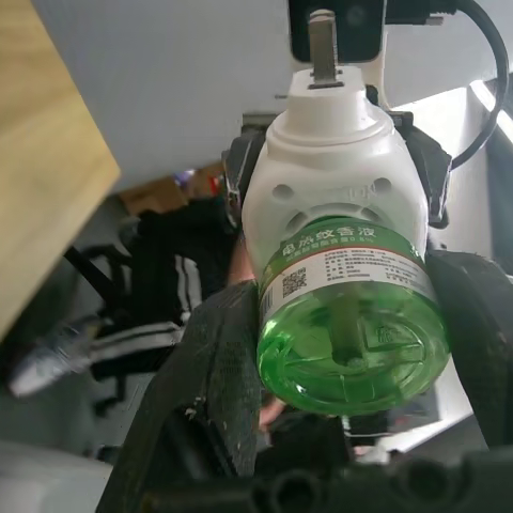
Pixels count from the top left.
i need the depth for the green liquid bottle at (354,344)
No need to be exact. 9 cm
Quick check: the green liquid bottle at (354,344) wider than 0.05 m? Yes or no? no
